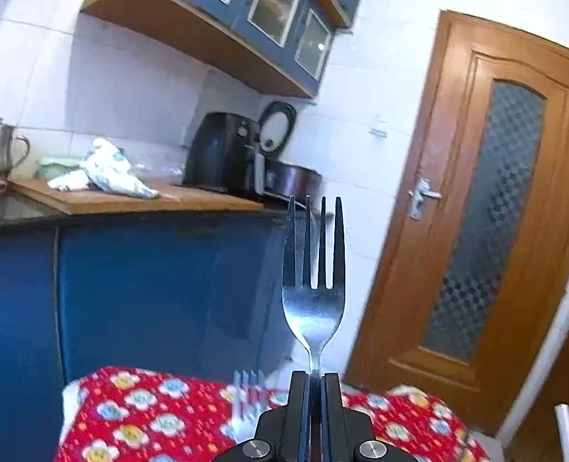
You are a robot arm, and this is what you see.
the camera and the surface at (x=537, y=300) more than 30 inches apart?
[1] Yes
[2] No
1
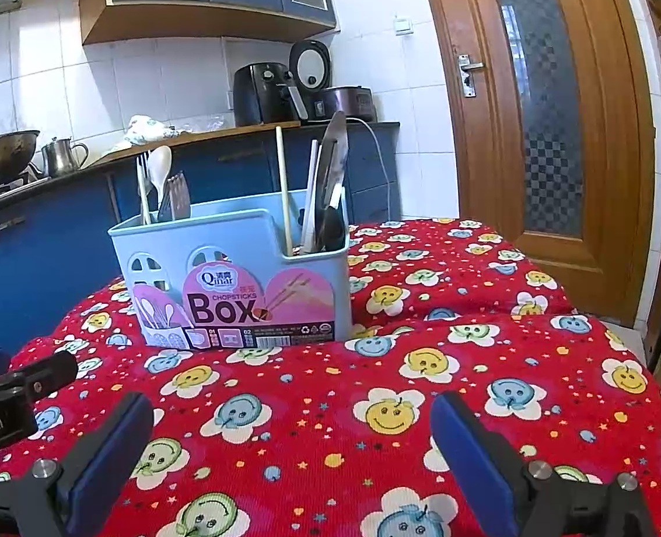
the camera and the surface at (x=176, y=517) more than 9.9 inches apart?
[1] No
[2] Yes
1
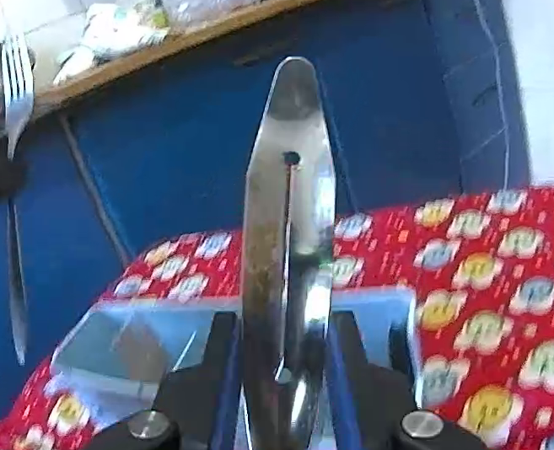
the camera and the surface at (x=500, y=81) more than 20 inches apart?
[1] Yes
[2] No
1
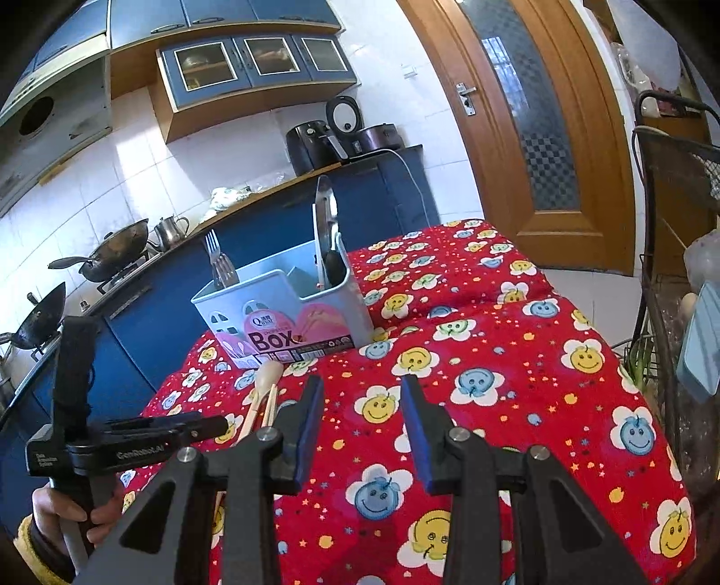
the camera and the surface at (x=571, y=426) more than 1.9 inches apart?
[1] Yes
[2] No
1
